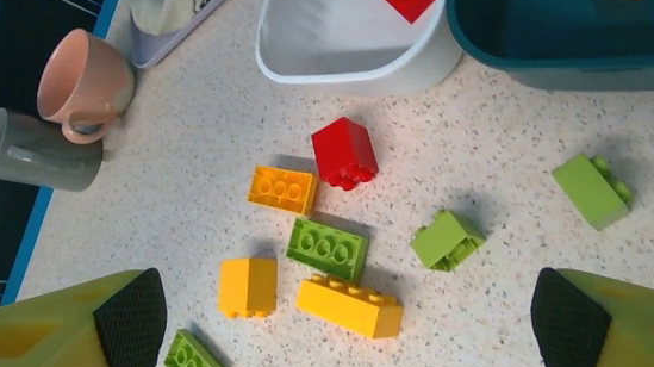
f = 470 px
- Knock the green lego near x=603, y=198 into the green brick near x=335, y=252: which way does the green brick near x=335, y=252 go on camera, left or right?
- Left.
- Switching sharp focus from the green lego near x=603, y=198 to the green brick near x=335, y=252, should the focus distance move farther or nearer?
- Farther.
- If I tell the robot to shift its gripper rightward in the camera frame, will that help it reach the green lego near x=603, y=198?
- Yes.
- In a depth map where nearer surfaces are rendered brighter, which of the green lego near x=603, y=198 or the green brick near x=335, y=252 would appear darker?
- The green brick.
